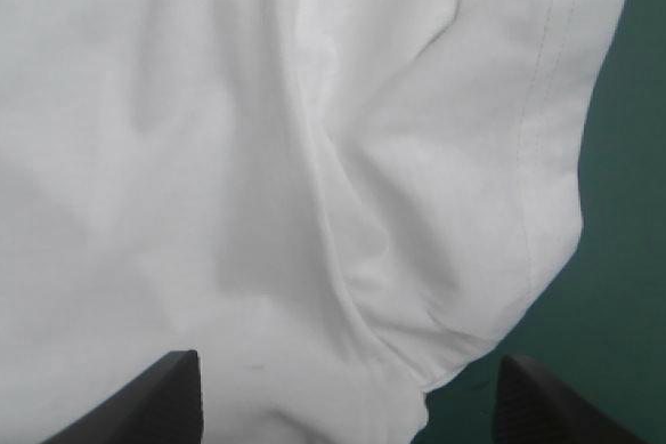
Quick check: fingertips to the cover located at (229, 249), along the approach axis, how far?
about 9.4 cm

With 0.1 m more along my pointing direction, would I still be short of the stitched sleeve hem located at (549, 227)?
nope

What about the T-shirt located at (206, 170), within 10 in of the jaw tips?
yep

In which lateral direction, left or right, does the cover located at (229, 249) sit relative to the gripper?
left

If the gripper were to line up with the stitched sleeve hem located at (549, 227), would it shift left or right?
right

